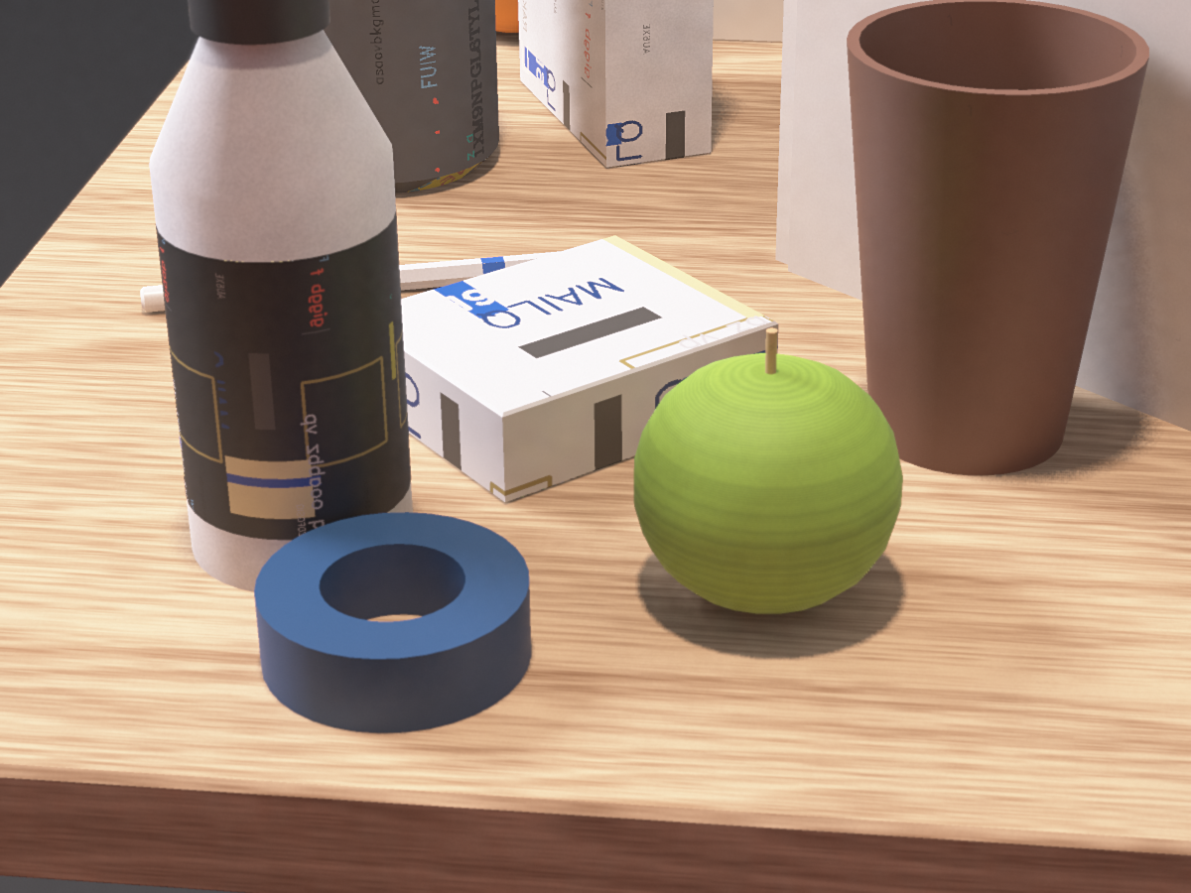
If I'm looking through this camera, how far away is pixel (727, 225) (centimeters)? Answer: 71.2 cm
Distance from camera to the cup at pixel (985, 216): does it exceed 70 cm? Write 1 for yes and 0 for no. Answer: 0
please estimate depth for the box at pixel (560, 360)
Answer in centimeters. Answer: 57.2 cm
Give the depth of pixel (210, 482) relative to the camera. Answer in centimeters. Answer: 51.6 cm
